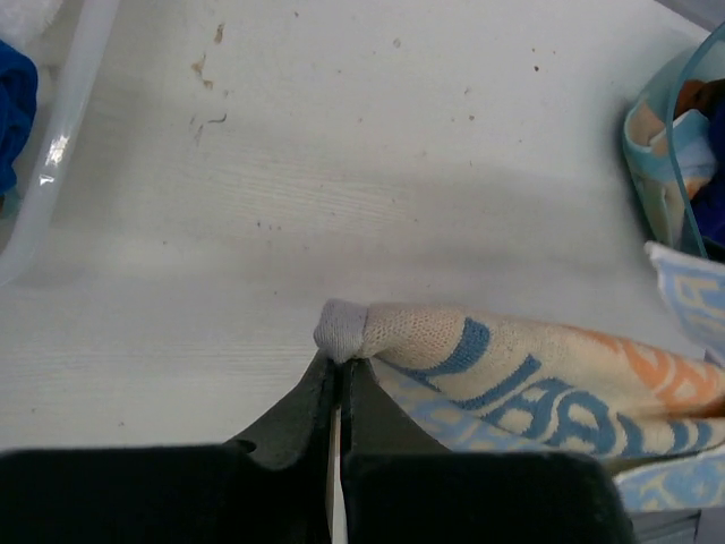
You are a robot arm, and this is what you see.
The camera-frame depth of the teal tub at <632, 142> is 21 inches.
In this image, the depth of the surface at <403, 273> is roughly 18 inches.
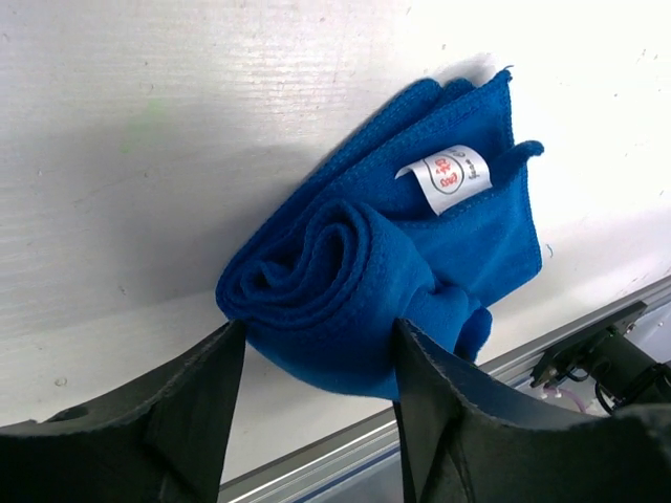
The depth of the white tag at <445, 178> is 6 inches.
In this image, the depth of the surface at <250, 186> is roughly 5 inches.
